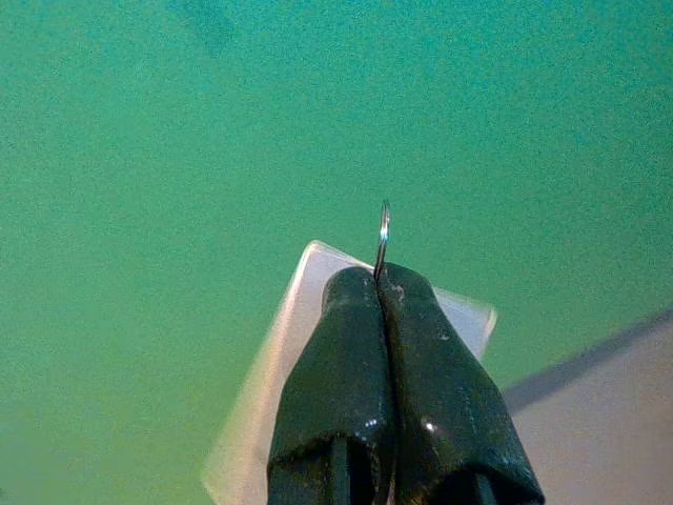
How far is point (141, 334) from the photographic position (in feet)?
0.712

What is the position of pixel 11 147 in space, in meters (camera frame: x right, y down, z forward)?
(-0.136, -0.044, 0.173)

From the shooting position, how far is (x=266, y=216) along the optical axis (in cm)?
21.2

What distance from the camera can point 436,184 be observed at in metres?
0.230

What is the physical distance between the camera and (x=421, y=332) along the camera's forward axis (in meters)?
0.069

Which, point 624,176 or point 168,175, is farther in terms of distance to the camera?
point 624,176

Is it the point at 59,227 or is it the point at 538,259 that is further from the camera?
the point at 538,259

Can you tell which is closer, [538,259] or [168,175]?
[168,175]

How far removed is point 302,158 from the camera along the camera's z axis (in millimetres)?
206

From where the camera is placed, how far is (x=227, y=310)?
22.5cm

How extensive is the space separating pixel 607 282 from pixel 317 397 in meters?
0.301

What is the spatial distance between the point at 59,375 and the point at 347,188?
17.4 centimetres

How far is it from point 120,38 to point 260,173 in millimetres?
77

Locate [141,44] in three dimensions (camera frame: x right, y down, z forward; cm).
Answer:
(-8.1, -8.5, 17.0)

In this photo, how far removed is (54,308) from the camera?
0.200m

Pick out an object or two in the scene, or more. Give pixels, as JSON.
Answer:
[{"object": "keys", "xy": [384, 237]}]

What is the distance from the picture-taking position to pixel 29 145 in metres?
0.174
